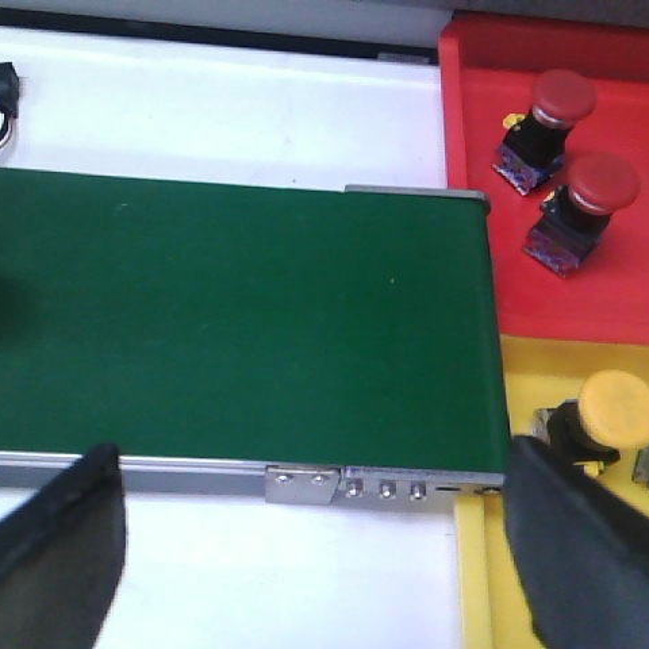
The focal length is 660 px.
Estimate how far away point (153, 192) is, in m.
0.344
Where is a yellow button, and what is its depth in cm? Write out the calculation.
Position in the image: (618, 406)
Edge pixels: (620, 371), (620, 448)
Size in the image = 448 - 371 = 77 px
True size ~ 3.6 cm
Depth = focal length * true size / size in the image = 660 * 3.6 / 77 = 30.9 cm
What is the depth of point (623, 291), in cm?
41.3
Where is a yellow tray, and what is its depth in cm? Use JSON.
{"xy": [546, 371], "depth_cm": 38.2}
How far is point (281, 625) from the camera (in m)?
0.319
